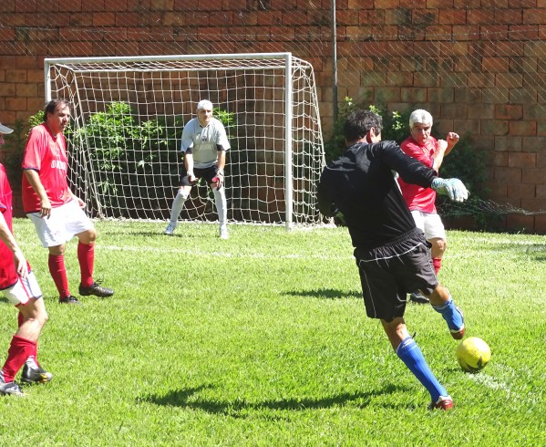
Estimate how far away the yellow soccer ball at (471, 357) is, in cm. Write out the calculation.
Endpoints: (473, 336), (473, 373)
Real size ≈ 22.7 cm
Size in pixels = 373 - 336 = 37 px
Focal length ≈ 1690 px
Depth = focal length * real size / size in pixels = 1690 * 22.7 / 37 = 1036.8 cm
